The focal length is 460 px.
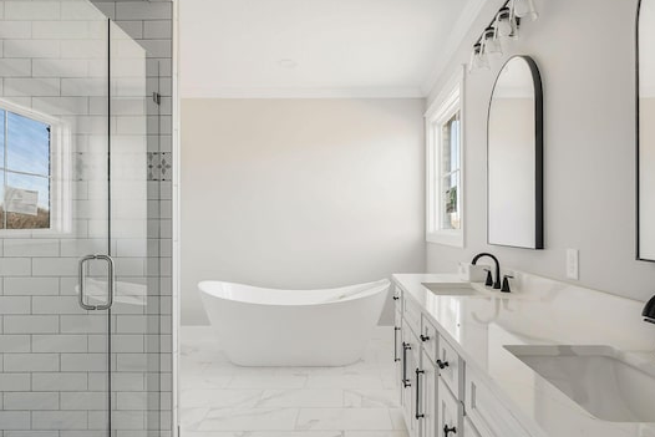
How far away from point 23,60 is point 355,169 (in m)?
3.32

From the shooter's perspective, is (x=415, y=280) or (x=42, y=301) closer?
(x=42, y=301)

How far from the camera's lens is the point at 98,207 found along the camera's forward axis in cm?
193

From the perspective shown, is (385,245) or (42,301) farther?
(385,245)

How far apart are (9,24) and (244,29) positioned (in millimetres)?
1959

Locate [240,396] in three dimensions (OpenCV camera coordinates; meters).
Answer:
(-0.58, 1.20, 3.09)

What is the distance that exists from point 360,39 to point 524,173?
187 cm

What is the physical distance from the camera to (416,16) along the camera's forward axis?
119 inches

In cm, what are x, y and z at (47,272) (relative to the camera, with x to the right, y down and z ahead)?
(-97, 19, 164)

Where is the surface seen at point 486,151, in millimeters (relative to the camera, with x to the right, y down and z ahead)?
(939, -396, 2656)

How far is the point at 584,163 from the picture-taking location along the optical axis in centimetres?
157

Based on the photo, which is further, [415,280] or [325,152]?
[325,152]

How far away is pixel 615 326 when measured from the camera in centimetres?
130

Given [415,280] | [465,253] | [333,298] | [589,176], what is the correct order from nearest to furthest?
[589,176], [415,280], [465,253], [333,298]

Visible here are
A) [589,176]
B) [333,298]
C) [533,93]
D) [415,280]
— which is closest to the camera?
[589,176]

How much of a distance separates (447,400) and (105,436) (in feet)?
4.63

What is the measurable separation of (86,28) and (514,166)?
1.93 m

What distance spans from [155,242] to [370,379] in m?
1.92

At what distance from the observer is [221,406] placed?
292 cm

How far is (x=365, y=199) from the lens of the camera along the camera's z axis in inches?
181

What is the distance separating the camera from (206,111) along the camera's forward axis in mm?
4694

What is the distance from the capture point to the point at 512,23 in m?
2.03

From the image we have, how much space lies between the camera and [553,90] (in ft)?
5.96
